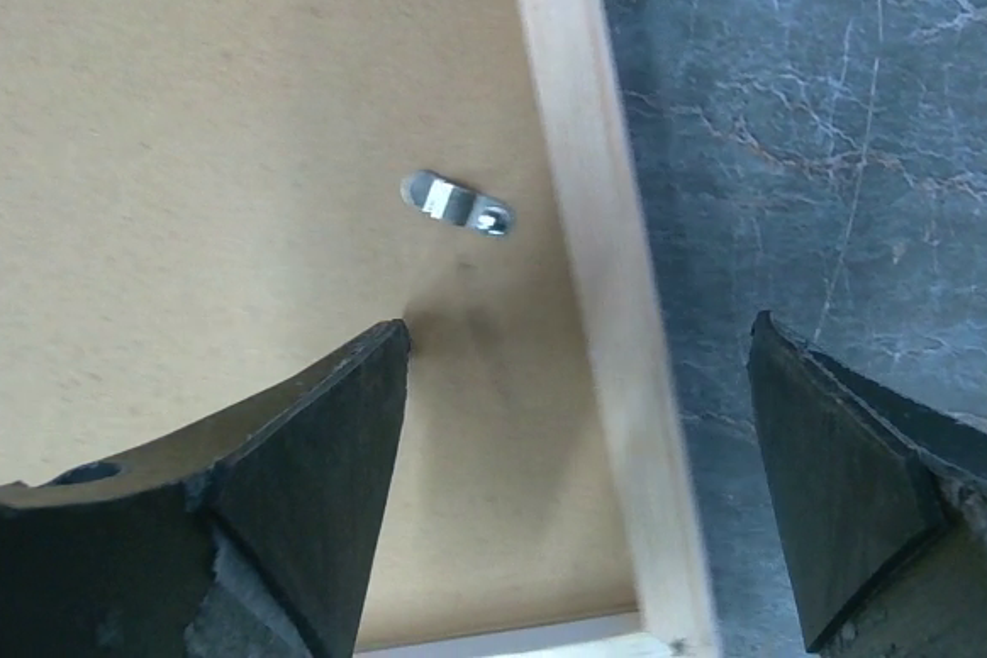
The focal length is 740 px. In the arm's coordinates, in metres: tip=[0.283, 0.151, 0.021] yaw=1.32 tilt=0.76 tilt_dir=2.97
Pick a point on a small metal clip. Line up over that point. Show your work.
Small metal clip: pixel (436, 195)
Where the gripper would land: (580, 325)
Error right in the picture ≈ -0.031 m
Error up in the picture ≈ 0.028 m
Picture right, in the arm's axes = (cos(yaw), sin(yaw)) = (cos(1.32), sin(1.32)) = (0.248, 0.969)
Picture up, in the arm's axes = (-sin(yaw), cos(yaw)) = (-0.969, 0.248)
Move = error right × picture right + error up × picture up = -0.031 × (0.248, 0.969) + 0.028 × (-0.969, 0.248) = (-0.035, -0.023) m
New position = tip + move = (0.283, 0.151) + (-0.035, -0.023) = (0.248, 0.128) m
Length of the move = √((-0.035)² + (-0.023)²) = 0.042 m
Lined up before moving (within 0.02 m)? 0.042 ≥ 0.02, so no
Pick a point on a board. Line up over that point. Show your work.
Board: pixel (200, 34)
Where the gripper would land: (580, 325)
Error right in the picture ≈ -0.081 m
Error up in the picture ≈ 0.062 m
Picture right, in the arm's axes = (cos(yaw), sin(yaw)) = (cos(1.32), sin(1.32)) = (0.248, 0.969)
Picture up, in the arm's axes = (-sin(yaw), cos(yaw)) = (-0.969, 0.248)
Move = error right × picture right + error up × picture up = -0.081 × (0.248, 0.969) + 0.062 × (-0.969, 0.248) = (-0.080, -0.063) m
New position = tip + move = (0.283, 0.151) + (-0.080, -0.063) = (0.203, 0.088) m
Length of the move = √((-0.080)² + (-0.063)²) = 0.102 m
Lined up before moving (within 0.02 m)? 0.102 ≥ 0.02, so no
